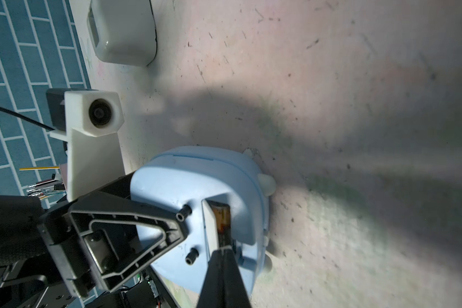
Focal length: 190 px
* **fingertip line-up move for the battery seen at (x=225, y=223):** Right: 0 centimeters, up: 1 centimeter.
